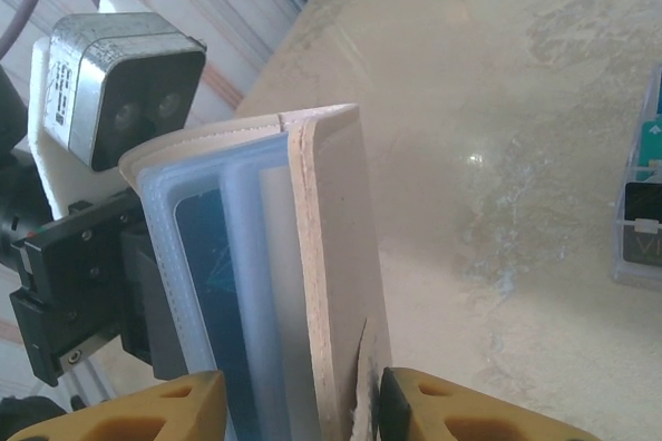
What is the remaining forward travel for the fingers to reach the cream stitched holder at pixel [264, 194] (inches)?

0.6

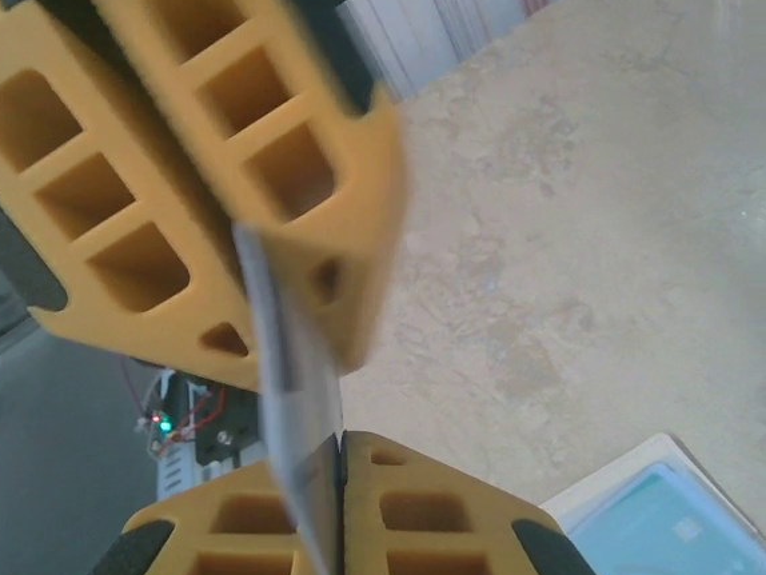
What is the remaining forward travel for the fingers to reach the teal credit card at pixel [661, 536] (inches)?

4.3

